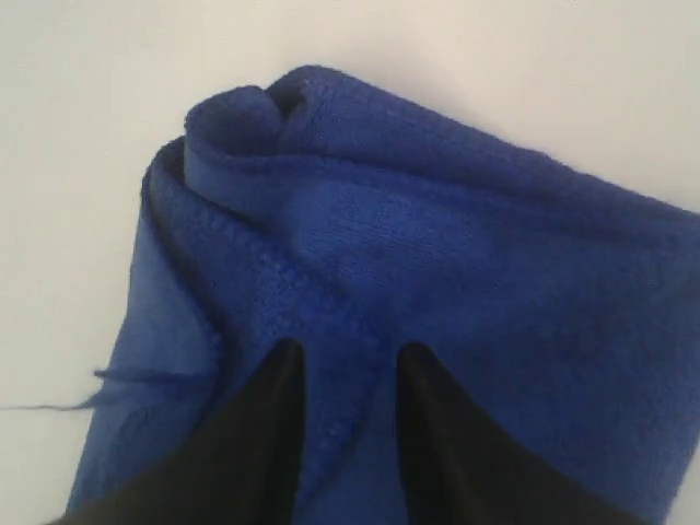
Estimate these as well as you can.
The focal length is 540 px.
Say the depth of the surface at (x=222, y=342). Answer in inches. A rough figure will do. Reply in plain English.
The camera is separated from the surface at (x=222, y=342) by 6 in.

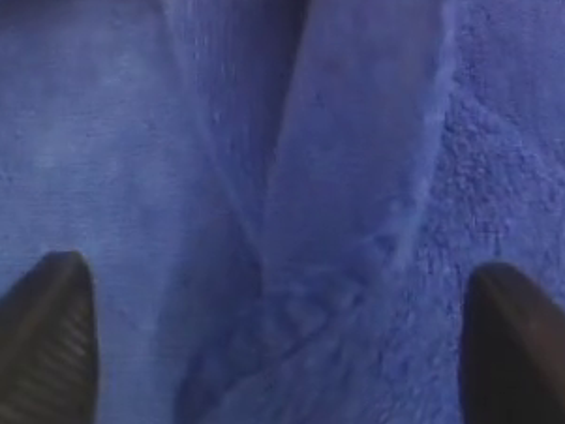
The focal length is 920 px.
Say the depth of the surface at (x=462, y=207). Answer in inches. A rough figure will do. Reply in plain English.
The camera is separated from the surface at (x=462, y=207) by 7 in.

